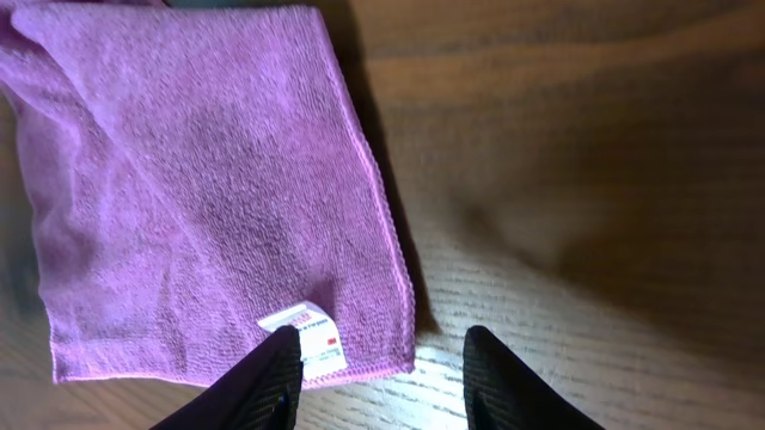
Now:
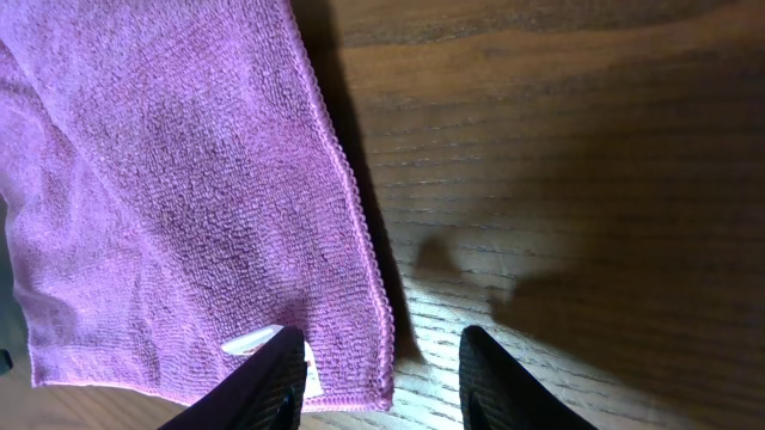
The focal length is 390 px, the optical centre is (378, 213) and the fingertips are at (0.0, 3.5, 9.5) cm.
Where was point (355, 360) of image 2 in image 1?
[378, 333]
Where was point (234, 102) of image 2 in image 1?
[271, 105]
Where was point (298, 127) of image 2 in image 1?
[329, 126]
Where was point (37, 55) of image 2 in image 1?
[88, 66]
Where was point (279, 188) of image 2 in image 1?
[308, 181]
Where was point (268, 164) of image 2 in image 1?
[299, 160]
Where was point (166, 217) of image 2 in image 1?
[206, 208]
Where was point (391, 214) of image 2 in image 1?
[411, 202]
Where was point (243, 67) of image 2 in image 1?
[281, 75]
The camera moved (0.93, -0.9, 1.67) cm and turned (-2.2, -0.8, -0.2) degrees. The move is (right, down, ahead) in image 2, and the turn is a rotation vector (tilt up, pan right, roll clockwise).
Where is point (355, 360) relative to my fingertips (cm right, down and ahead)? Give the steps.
In image 1: (378, 333)
Lens distortion: small
Without the rotation = (378, 333) rotated by (2.2, 0.8, 0.2) degrees = (383, 317)
Disparity in y = 317 - 360 = -43 px
Pixels from centre = 317 - 213 = 104 px
Depth = (focal length × move down - pixels from centre × move ahead) / disparity = (390 × (-0.9) - 104 × 1.67) / (-43) = (-351 - 173.68) / (-43) = -524.68 / (-43) = 12.2 cm
Right of the camera = (x - centre x) × depth / focal length = (355 - 378) × 12.2 / 390 = -0.7 cm
Down from the camera = (y - centre y) × depth / focal length = (360 - 213) × 12.2 / 390 = 4.6 cm
From the fingertips = (right, down, depth) - fingertips = (-0.7, 4.6, 12.2) - (0.0, 3.5, 9.5) = (-0.7, 1.1, 2.7) cm
Between the fingers? no
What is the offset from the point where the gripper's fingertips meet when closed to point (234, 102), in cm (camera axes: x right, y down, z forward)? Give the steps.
In image 1: (271, 105)
Lens distortion: small
Without the rotation = (271, 105) rotated by (2.2, 0.8, 0.2) degrees = (276, 89)
Disparity in x = 276 - 234 = 42 px
Pixels from centre = 276 - 378 = -102 px
Depth = (focal length × move right - pixels from centre × move ahead) / disparity = (390 × 0.93 - (-102) × 1.67) / 42 = (362.7 - (-170.34)) / 42 = 533.04 / 42 = 12.7 cm
Right of the camera = (x - centre x) × depth / focal length = (234 - 378) × 12.7 / 390 = -4.7 cm
Down from the camera = (y - centre y) × depth / focal length = (102 - 213) × 12.7 / 390 = -3.6 cm
From the fingertips = (right, down, depth) - fingertips = (-4.7, -3.6, 12.7) - (0.0, 3.5, 9.5) = (-4.7, -7.1, 3.2) cm
Between the fingers? no
